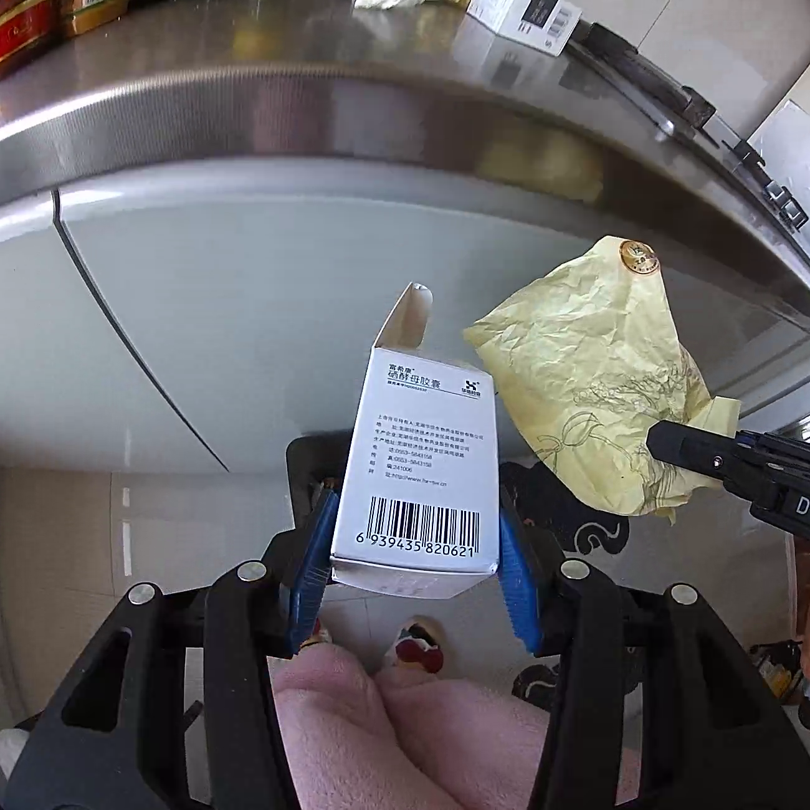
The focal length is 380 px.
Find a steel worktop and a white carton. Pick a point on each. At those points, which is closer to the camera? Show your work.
Steel worktop: at (177, 112), depth ~ 8.2 cm
White carton: at (420, 461), depth ~ 10.6 cm
Depths: 8.2 < 10.6
Closer: steel worktop
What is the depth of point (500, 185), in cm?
14.7
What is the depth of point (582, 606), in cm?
6.1
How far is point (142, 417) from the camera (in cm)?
38.3
